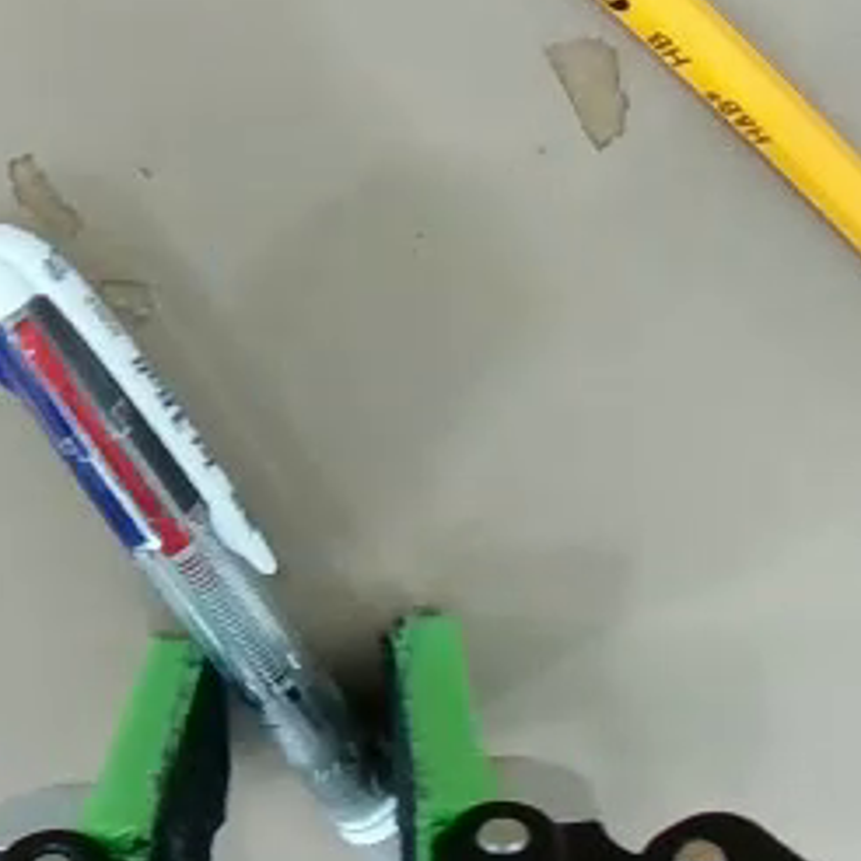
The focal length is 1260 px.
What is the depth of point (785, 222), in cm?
13.5
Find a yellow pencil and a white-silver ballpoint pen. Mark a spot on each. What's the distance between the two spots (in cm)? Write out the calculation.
Yellow pencil: at (754, 124), depth ≈ 12.3 cm
White-silver ballpoint pen: at (141, 456), depth ≈ 13.4 cm
Difference in the image plane ≈ 7.3 cm
Depth difference = 13.4 - 12.3 = 1.1 cm
Total distance = sqrt(difference in the image plane^2 + depth difference^2) = sqrt(7.3^2 + 1.1^2) = 7.4 cm
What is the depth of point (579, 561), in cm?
15.3
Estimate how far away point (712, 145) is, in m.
0.130
